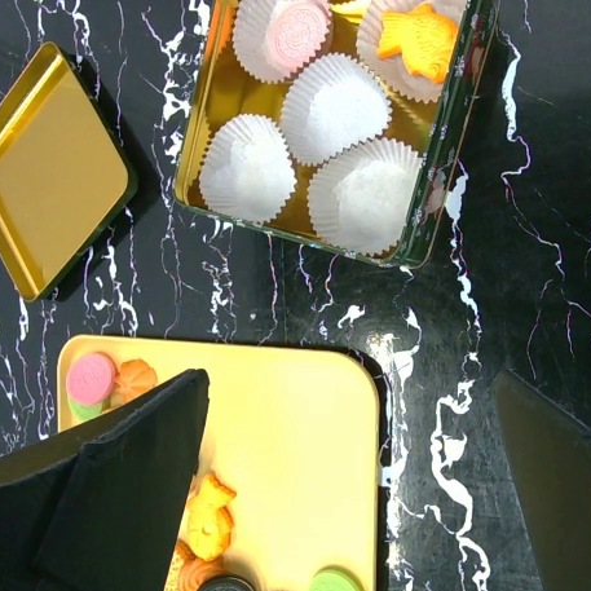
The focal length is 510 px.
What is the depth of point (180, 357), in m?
0.406
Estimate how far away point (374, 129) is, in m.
0.298
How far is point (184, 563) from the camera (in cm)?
39.7
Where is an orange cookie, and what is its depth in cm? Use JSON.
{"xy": [197, 572], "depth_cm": 38.3}
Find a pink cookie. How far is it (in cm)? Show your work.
Position in the image: (89, 378)
Edge pixels: (91, 353), (91, 405)
Size in pixels = 405 - 353 = 52 px
Actual size ≈ 4.4 cm
Distance from the camera = focal length · actual size / size in pixels = 510 · 4.4 / 52 = 43.2 cm
